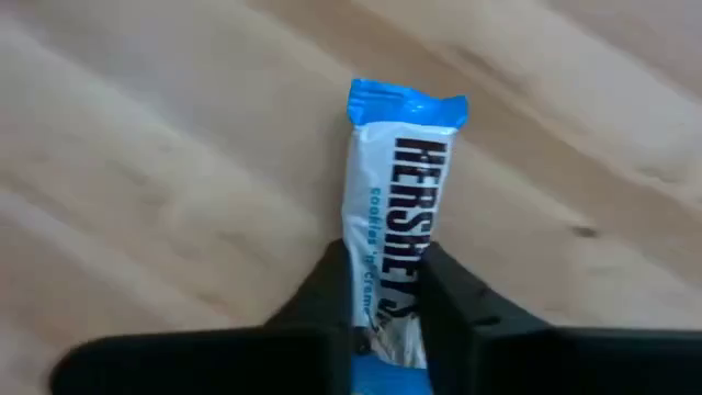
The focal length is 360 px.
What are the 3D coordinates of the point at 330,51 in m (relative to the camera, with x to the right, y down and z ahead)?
(-0.008, -0.042, 0.101)

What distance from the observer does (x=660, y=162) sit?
98 millimetres

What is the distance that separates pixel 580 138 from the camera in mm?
99

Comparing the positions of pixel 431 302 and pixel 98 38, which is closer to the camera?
pixel 431 302

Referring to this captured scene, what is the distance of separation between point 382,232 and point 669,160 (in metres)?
0.08

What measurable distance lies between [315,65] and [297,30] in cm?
1.1

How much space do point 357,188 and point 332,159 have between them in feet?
0.06

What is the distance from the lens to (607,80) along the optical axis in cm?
9.6

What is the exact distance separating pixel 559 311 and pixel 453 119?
0.07 meters

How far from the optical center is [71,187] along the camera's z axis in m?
0.11

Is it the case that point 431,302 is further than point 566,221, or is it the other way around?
point 566,221

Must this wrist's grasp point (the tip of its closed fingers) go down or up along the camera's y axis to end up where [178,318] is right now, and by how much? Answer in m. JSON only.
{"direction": "down", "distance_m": 0.021}

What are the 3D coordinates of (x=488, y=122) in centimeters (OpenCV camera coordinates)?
(3.7, -2.1, 10.0)

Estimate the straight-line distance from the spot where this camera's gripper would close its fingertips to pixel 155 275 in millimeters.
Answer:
77

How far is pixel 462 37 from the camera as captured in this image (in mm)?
98

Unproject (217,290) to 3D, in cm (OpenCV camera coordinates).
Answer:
(-4.5, 3.0, 11.3)

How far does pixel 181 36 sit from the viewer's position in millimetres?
104

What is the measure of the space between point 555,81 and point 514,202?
0.04m

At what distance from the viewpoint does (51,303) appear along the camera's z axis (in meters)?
0.12

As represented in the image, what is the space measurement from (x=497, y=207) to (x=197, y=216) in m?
0.09

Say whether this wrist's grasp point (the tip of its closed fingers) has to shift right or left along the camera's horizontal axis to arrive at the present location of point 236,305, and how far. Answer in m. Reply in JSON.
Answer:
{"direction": "left", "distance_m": 0.049}

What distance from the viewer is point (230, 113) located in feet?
0.35

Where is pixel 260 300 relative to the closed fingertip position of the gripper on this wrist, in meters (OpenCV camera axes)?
(-0.041, 0.014, 0.003)

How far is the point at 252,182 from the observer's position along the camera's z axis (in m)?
0.11
